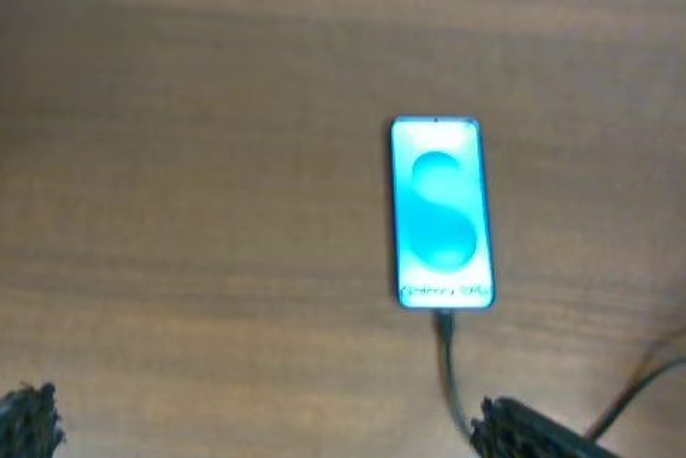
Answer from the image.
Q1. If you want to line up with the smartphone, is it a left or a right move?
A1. Right.

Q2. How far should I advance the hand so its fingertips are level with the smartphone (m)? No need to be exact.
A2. Around 0.26 m.

